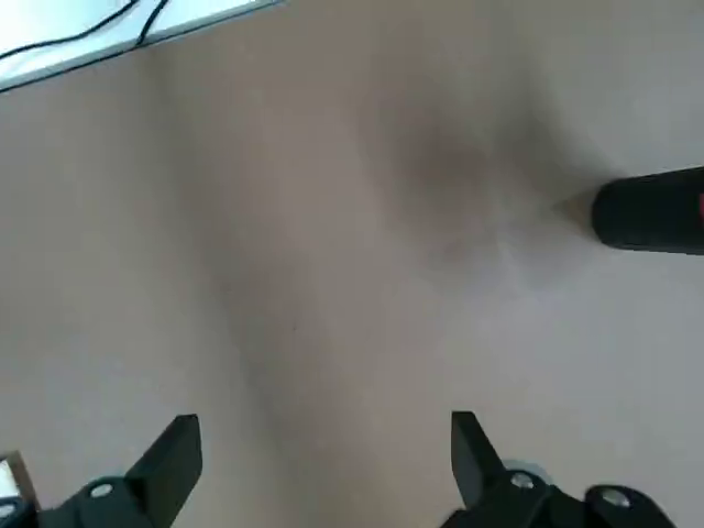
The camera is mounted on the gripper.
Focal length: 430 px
Prompt: Check whether the distance from the camera to the surface at [399, 196] exceeds 300 mm.
Response: yes

Prompt: What distance separates the surface at [440, 462] from the camera, in millimeters? Roughly is fine. Number only.
Response: 585

Prompt: Looking at this photo, what's the depth of the surface at [384, 84], in millimeters? Roughly is fine. Number only.
Response: 531

